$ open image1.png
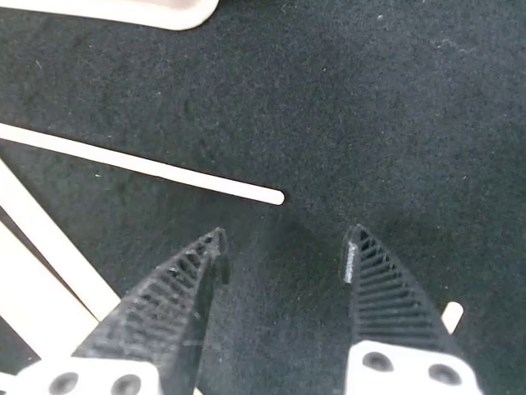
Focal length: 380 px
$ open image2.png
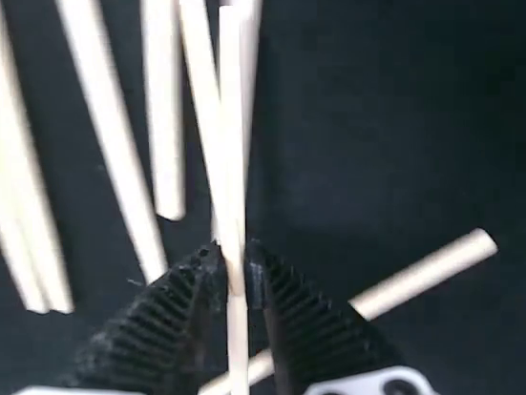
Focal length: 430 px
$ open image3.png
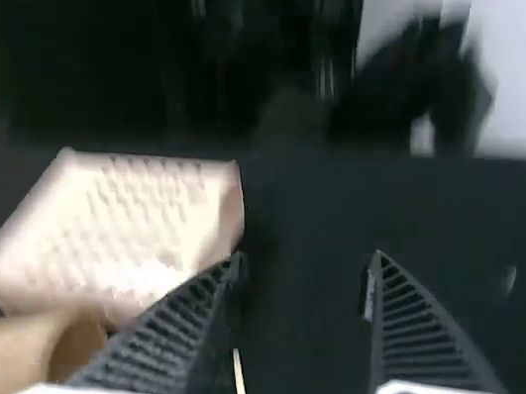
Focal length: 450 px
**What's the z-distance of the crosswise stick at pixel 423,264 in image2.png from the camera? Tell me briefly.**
Depth: 150 mm.

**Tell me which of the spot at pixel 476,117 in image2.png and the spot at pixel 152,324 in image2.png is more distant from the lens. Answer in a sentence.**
The spot at pixel 476,117 in image2.png is deeper.

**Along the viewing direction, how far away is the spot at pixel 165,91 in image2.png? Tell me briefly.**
Roughly 124 mm from the viewpoint.

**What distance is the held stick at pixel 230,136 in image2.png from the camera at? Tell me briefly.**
Close to 118 mm.

